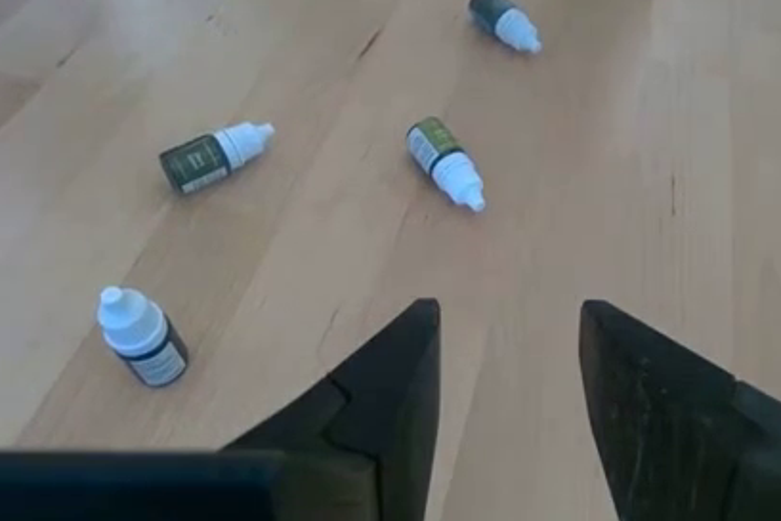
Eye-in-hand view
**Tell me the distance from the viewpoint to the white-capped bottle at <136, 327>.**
186 mm.

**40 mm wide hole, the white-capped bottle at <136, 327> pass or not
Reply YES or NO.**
YES.

